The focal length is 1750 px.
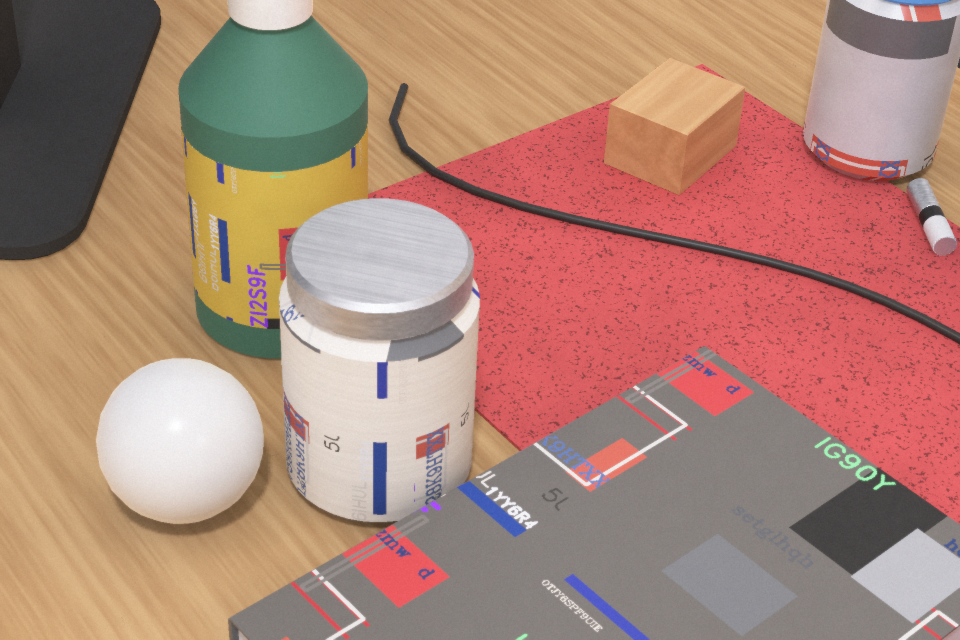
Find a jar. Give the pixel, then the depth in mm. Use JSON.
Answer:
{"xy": [378, 358], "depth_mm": 560}

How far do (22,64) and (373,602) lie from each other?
0.38 metres

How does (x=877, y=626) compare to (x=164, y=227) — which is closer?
(x=877, y=626)

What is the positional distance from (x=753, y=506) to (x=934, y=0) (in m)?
0.26

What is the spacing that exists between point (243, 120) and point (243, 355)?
108mm

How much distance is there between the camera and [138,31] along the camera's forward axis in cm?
85.0

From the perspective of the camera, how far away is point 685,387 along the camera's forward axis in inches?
25.34

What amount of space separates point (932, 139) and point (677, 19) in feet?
0.57

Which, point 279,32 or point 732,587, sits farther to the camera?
point 279,32

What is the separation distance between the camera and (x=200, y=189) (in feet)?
2.10

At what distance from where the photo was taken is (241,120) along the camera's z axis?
0.61 meters

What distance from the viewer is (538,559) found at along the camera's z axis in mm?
574

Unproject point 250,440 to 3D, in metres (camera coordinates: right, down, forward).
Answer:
(-0.077, 0.041, 0.589)

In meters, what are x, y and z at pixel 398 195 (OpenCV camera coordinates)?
(-0.036, -0.055, 0.766)

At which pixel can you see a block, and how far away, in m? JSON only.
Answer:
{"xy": [673, 125], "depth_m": 0.758}

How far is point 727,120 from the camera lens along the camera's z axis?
30.90 inches

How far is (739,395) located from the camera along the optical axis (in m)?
0.64

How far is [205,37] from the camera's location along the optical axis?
34.16 inches

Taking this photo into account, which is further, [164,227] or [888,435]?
[164,227]
